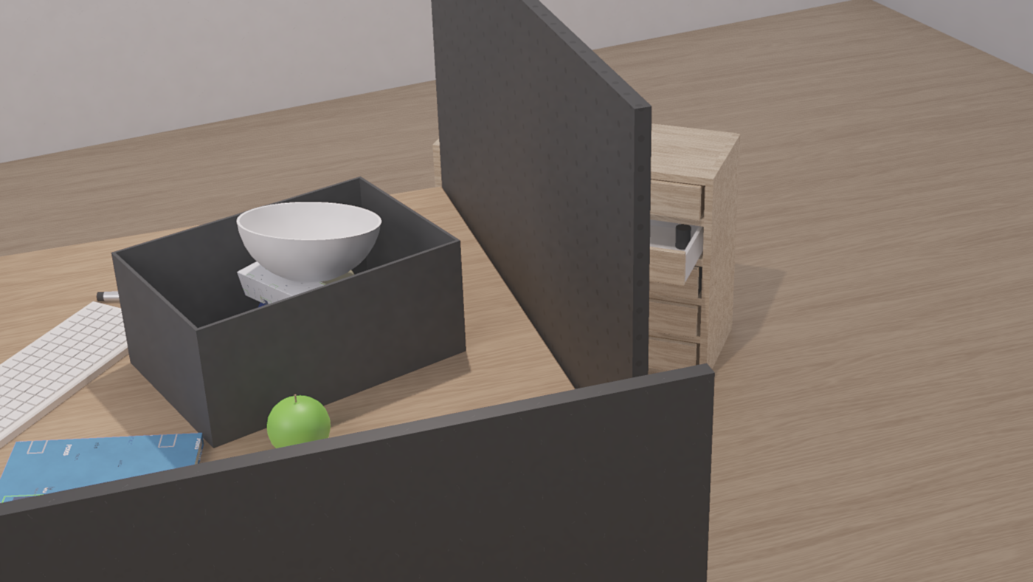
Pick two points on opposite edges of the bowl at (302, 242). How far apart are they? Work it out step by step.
Actual span ≈ 16.7 cm
Edge pixels: (243, 242), (374, 242)
Span in the image = 374 - 243 = 131 px
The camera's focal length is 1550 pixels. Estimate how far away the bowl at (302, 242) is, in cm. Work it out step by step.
Depth = focal length × actual span / span in the image = 1550 × 16.7 / 131 = 197.6 cm
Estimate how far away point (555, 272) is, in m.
2.035
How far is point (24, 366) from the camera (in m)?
2.086
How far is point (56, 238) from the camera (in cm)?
437.5
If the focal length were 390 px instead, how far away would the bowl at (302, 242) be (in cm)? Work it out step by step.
Depth = focal length × actual span / span in the image = 390 × 16.7 / 131 = 49.7 cm
